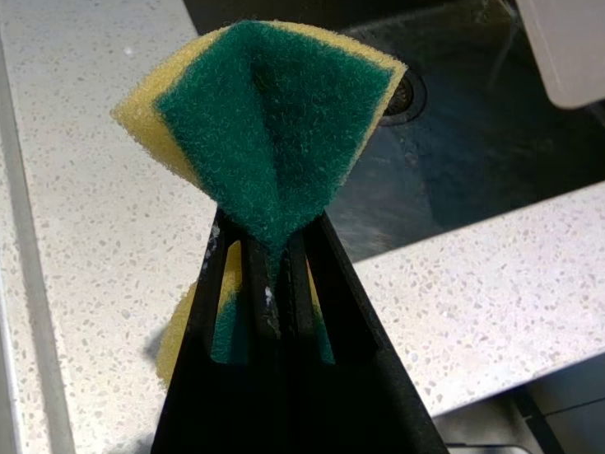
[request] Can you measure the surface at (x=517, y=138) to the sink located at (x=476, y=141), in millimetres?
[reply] 51 mm
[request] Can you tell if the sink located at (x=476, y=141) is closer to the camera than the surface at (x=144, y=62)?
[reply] No
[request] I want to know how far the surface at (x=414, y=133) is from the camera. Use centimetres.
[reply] 69.0 cm
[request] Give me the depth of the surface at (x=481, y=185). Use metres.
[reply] 0.657 m
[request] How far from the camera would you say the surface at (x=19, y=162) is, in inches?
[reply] 13.7 in
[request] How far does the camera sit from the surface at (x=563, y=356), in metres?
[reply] 0.336 m
